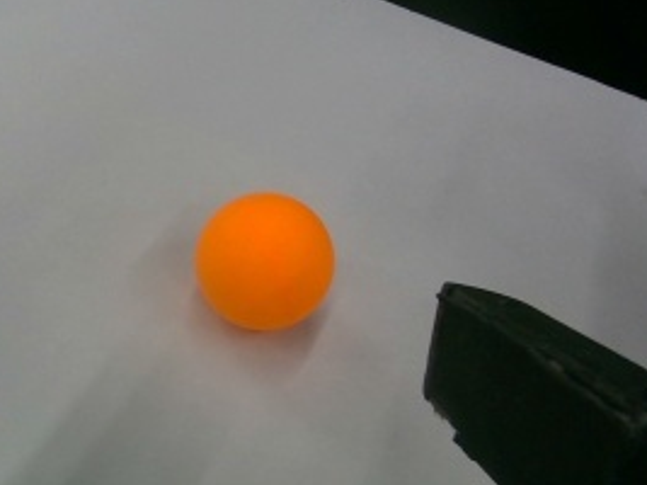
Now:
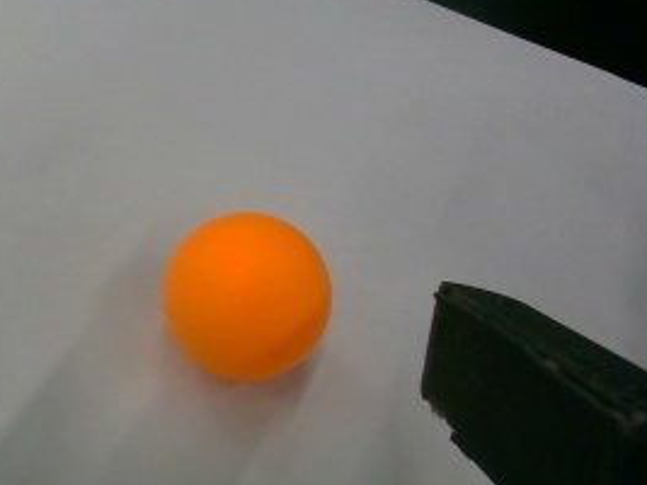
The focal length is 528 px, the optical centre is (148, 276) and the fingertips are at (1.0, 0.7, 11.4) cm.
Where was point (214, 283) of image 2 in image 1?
[238, 249]
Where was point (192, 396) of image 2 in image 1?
[217, 348]
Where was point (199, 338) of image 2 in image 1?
[225, 296]
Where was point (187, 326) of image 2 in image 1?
[215, 286]
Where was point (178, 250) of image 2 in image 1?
[206, 225]
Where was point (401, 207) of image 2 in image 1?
[399, 195]
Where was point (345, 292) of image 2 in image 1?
[349, 263]
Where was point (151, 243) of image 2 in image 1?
[180, 227]
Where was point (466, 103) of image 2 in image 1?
[460, 107]
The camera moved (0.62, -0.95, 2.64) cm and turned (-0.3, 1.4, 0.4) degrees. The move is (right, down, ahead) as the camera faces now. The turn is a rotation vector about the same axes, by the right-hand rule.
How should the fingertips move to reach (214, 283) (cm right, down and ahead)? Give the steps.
Match in image 1: (238, 249)
Lens distortion: small
Corrected for the turn = (238, 249) rotated by (0.3, -1.4, -0.4) degrees = (225, 246)
Disparity in y = 246 − 283 = -37 px
Pixels from centre = 246 − 276 = -30 px
Depth = (focal length × move down − pixels from centre × move ahead) / disparity = (528 × (-0.95) − (-30) × 2.64) / (-37) = (-501.6 − (-79.2)) / (-37) = -422.4 / (-37) = 11.4 cm
Right of the camera = (x − centre x) × depth / focal length = (214 − 148) × 11.4 / 528 = 1.4 cm
Down from the camera = (y − centre y) × depth / focal length = (283 − 276) × 11.4 / 528 = 0.2 cm
From the fingertips = (right, down, depth) − fingertips = (1.4, 0.2, 11.4) − (1.0, 0.7, 11.4) = (0.4, -0.5, 0.0) cm
If I closed now, would that point be between the fingertips? yes
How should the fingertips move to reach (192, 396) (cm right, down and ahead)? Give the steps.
Match in image 1: (217, 348)
Lens distortion: small
Corrected for the turn = (217, 348) rotated by (0.3, -1.4, -0.4) degrees = (204, 345)
Disparity in y = 345 − 396 = -51 px
Pixels from centre = 345 − 276 = 69 px
Depth = (focal length × move down − pixels from centre × move ahead) / disparity = (528 × (-0.95) − 69 × 2.64) / (-51) = (-501.6 − 182.16) / (-51) = -683.76 / (-51) = 13.4 cm
Right of the camera = (x − centre x) × depth / focal length = (192 − 148) × 13.4 / 528 = 1.1 cm
Down from the camera = (y − centre y) × depth / focal length = (396 − 276) × 13.4 / 528 = 3.0 cm
From the fingertips = (right, down, depth) − fingertips = (1.1, 3.0, 13.4) − (1.0, 0.7, 11.4) = (0.1, 2.3, 2.0) cm
If I closed now, would that point be between the fingertips? no
